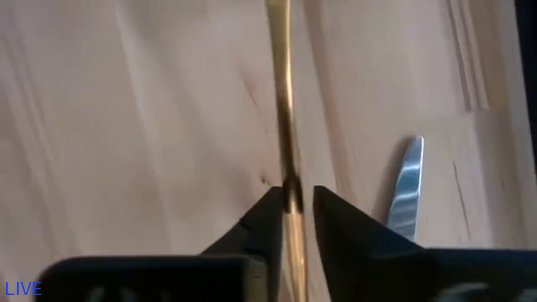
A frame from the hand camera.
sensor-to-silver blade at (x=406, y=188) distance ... 132 mm.
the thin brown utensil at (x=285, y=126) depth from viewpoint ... 129 mm.
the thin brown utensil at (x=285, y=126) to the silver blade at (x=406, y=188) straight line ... 66 mm.
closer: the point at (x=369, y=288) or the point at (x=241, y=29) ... The point at (x=369, y=288).
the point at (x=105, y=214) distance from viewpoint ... 137 mm.
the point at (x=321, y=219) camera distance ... 91 mm.
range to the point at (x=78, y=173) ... 135 mm.
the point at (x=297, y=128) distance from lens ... 131 mm.
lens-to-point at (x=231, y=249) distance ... 59 mm.
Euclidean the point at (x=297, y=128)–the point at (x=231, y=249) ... 81 mm.
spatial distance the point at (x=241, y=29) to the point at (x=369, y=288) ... 116 mm.
